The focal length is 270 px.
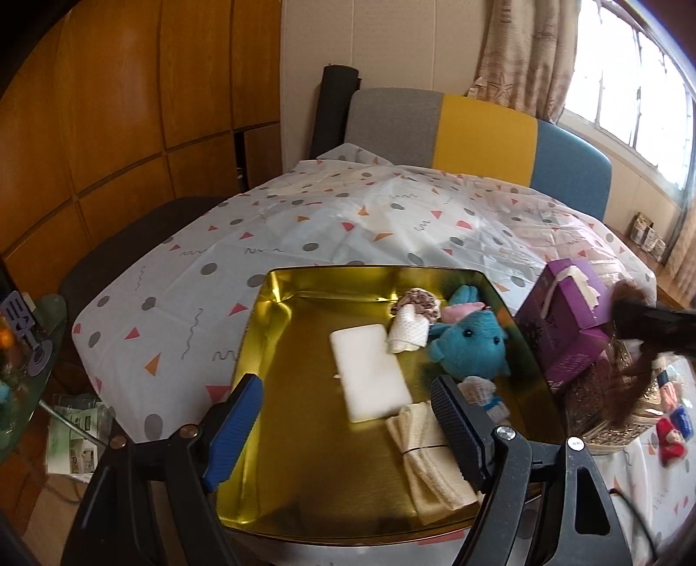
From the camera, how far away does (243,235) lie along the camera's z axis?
476 millimetres

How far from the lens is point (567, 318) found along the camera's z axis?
18.0 centimetres

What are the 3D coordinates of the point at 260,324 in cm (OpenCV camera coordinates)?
(-9.2, 2.2, 27.8)

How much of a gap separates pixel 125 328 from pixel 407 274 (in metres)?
0.414

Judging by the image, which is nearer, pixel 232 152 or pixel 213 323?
pixel 213 323

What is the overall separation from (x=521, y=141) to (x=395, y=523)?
1110 mm

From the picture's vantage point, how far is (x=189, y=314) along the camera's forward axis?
325 mm

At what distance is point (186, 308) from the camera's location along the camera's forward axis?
334mm

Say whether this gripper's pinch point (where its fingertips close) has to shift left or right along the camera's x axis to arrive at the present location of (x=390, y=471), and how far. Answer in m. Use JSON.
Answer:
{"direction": "right", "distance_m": 0.038}

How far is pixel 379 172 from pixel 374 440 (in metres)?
0.766

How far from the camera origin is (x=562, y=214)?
1.939 feet

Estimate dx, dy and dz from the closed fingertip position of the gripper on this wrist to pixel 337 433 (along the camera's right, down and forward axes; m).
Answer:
(-0.007, 0.080, 0.087)

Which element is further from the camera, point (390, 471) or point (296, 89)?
point (296, 89)

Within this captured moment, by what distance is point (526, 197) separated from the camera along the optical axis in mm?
686

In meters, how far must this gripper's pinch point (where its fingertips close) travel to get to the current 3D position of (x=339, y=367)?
0.120

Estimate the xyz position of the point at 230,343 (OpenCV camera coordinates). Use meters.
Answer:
(-0.135, 0.046, 0.291)

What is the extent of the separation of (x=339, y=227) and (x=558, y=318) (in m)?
0.397

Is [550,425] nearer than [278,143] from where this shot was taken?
Yes

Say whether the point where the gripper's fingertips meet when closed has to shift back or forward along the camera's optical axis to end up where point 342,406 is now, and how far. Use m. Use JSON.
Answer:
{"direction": "forward", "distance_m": 0.106}

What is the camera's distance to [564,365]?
0.187 meters

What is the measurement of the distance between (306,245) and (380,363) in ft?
0.894

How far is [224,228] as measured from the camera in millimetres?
518

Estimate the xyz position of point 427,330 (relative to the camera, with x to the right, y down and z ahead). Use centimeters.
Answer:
(8.4, 2.7, 26.3)

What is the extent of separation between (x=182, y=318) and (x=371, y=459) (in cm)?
29.7

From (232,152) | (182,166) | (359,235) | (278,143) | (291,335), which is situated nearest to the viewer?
(291,335)

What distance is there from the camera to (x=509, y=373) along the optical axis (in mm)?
232

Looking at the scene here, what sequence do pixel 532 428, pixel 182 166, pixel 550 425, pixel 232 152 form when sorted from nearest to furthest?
1. pixel 550 425
2. pixel 532 428
3. pixel 182 166
4. pixel 232 152
